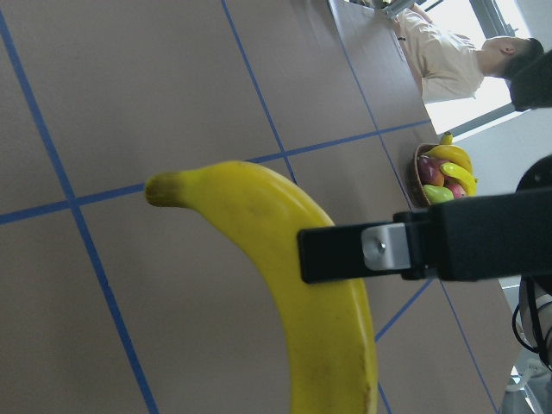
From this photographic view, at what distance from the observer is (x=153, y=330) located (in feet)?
1.576

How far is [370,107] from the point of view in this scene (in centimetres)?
105.1

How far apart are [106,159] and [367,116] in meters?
0.709

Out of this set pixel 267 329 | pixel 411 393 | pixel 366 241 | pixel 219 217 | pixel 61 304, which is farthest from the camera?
pixel 411 393

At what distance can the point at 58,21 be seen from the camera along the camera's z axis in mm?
513

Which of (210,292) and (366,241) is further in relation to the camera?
(210,292)

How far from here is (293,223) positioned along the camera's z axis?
172 millimetres

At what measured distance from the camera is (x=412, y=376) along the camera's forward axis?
2.689 feet

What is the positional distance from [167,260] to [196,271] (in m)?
0.044

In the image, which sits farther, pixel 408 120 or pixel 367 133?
pixel 408 120

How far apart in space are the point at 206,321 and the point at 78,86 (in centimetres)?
34.4

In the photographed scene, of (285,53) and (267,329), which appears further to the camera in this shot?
(285,53)

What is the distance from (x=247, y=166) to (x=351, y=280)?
0.068 metres

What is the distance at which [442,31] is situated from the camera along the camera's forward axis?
1.967m

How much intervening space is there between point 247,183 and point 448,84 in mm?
2002

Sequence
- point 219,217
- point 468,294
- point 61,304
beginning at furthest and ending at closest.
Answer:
point 468,294 → point 61,304 → point 219,217

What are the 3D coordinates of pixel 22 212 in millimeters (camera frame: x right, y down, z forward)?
(-267, 4, 421)

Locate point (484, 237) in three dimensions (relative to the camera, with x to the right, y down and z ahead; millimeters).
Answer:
(73, 10, 140)

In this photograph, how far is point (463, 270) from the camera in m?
0.139

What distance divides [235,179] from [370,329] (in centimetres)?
8.8

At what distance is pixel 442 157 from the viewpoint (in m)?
1.127

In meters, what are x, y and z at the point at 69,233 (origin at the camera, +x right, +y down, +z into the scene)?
(-0.231, 0.028, 0.447)

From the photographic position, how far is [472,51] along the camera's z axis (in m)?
1.963
